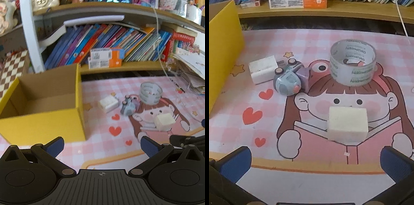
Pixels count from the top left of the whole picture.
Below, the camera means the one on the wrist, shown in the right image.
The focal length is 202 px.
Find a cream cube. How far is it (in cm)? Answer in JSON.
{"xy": [348, 126], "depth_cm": 25.7}
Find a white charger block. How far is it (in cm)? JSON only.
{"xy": [262, 71], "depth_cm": 33.6}
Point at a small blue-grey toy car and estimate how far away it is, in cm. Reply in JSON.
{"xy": [289, 79], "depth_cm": 30.5}
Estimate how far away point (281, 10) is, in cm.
46.1
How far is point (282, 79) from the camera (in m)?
0.303
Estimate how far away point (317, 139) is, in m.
0.278
